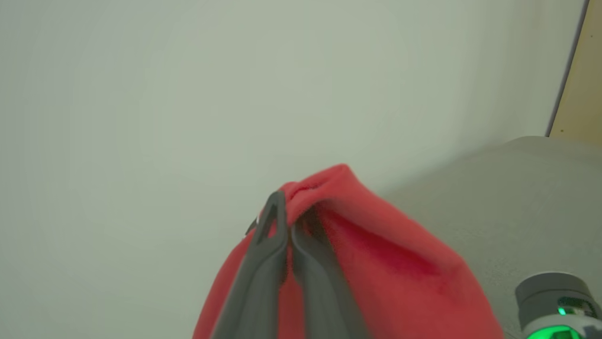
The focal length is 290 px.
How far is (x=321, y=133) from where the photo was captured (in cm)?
63.4

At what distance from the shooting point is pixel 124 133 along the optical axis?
1.337ft

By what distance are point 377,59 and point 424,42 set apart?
0.175 metres

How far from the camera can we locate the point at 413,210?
2.008ft

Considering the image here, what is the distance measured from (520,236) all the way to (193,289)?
0.619 m

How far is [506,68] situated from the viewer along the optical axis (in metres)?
1.059

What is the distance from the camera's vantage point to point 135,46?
374 millimetres

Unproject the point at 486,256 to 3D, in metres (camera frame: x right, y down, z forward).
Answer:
(0.300, 0.141, 0.472)

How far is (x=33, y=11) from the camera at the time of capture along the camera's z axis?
0.981ft

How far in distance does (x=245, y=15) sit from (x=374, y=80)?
1.138 ft

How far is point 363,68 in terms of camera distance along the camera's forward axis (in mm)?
634

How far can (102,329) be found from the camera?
1.597 feet

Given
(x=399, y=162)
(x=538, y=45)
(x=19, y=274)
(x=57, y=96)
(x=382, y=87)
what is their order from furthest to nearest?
(x=538, y=45)
(x=399, y=162)
(x=382, y=87)
(x=19, y=274)
(x=57, y=96)

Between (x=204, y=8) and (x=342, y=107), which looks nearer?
(x=204, y=8)

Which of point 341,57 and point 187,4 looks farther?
point 341,57

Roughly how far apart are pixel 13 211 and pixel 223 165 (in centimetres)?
29.9

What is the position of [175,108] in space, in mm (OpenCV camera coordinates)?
(-194, -94, 437)

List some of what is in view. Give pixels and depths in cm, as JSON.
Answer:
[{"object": "seat", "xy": [554, 202], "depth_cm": 60.4}]
